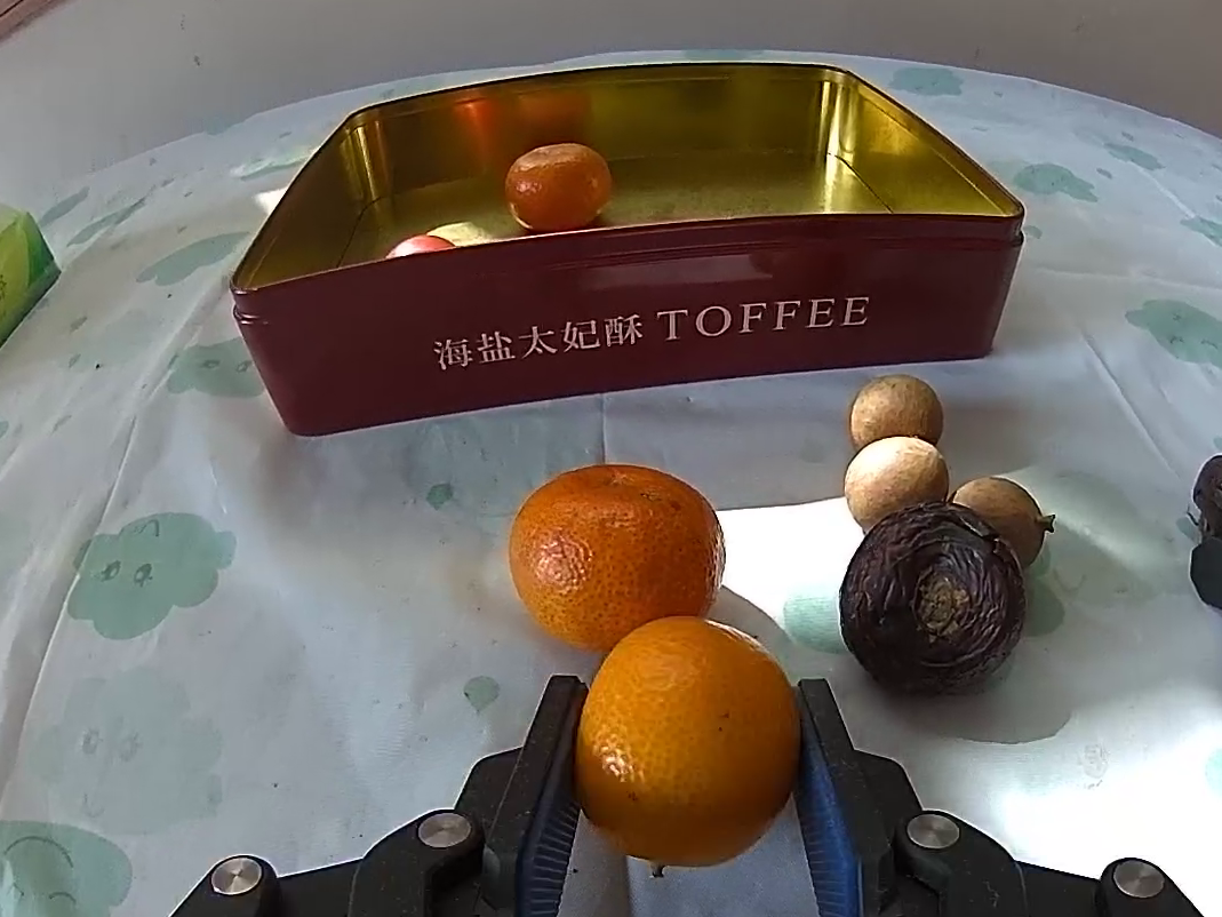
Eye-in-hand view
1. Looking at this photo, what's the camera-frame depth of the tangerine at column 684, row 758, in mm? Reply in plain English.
The range from the camera to the tangerine at column 684, row 758 is 93 mm.
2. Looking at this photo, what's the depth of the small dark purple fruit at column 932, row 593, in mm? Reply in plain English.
The range from the camera to the small dark purple fruit at column 932, row 593 is 129 mm.
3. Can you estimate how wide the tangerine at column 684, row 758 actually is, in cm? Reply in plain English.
The true width of the tangerine at column 684, row 758 is 3.3 cm.
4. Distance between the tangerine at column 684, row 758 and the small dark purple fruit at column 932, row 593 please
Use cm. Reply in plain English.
The direct distance between the tangerine at column 684, row 758 and the small dark purple fruit at column 932, row 593 works out to 6.2 cm.
